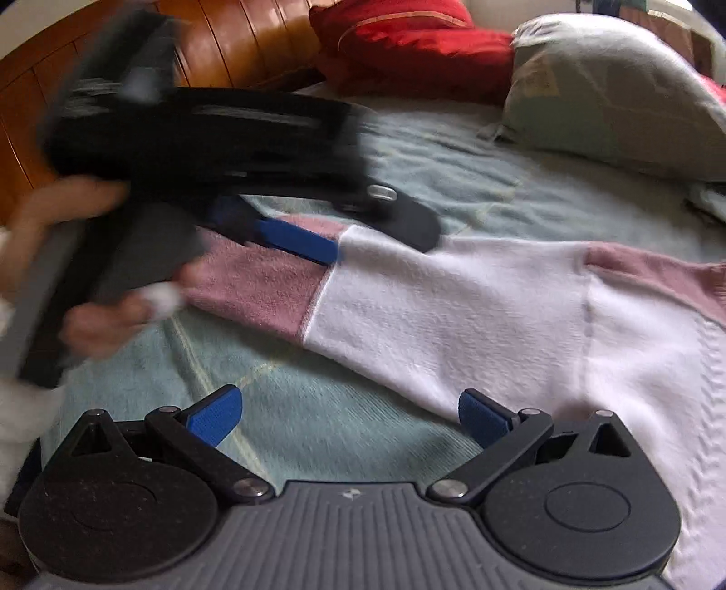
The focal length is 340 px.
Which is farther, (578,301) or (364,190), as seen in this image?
(578,301)

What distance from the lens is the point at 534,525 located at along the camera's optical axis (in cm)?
4.4

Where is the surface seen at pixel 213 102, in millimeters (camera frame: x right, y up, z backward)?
(-42, 63, -81)

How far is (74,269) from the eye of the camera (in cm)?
10.3

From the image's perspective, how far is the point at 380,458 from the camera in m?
0.150

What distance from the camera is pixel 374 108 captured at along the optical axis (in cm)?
56.0

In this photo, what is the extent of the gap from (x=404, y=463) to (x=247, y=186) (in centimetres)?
13.6

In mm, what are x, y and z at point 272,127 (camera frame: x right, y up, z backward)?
(-23, 52, -83)

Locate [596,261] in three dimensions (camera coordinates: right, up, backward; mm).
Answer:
(176, 36, -195)

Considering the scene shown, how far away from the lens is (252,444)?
0.166 m

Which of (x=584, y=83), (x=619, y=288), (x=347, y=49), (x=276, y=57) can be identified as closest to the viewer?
(x=619, y=288)

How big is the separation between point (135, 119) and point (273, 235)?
121 millimetres

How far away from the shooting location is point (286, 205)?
32.9cm

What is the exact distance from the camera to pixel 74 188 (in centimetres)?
9.2

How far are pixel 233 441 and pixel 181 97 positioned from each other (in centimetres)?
16.5

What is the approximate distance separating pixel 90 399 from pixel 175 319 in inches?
4.05

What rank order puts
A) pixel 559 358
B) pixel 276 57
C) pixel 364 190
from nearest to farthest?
1. pixel 364 190
2. pixel 559 358
3. pixel 276 57

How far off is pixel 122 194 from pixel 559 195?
1.152ft

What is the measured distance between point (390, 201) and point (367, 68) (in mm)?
717

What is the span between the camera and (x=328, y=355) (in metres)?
0.193

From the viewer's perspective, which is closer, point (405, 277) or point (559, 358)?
point (559, 358)

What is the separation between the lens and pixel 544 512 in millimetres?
47

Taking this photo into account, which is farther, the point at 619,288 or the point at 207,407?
the point at 619,288
